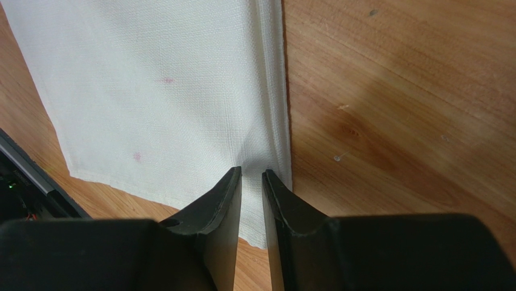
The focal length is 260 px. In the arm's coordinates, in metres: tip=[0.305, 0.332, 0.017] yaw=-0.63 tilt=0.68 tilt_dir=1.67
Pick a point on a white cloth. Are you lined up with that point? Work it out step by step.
White cloth: at (158, 72)
Where the gripper would land if lowered vertically: (256, 171)
Error right in the image ≈ -0.073 m
Error up in the image ≈ 0.052 m
Image right, in the arm's axes = (cos(yaw), sin(yaw)) = (cos(-0.63), sin(-0.63)) = (0.808, -0.589)
Image up, in the arm's axes = (-sin(yaw), cos(yaw)) = (0.589, 0.808)
Move = error right × image right + error up × image up = -0.073 × (0.808, -0.589) + 0.052 × (0.589, 0.808) = (-0.028, 0.085) m
Target = tip + move = (0.305, 0.332) + (-0.028, 0.085) = (0.277, 0.417) m
Length of the move = √((-0.028)² + 0.085²) = 0.089 m
Lined up (within 0.02 m)? 0.089 ≥ 0.02, so no
